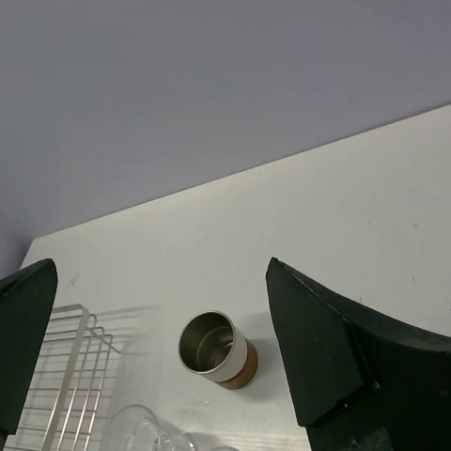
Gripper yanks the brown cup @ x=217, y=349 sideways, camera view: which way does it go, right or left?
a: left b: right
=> a: left
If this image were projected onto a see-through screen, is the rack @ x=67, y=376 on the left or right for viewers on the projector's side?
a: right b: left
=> b: left
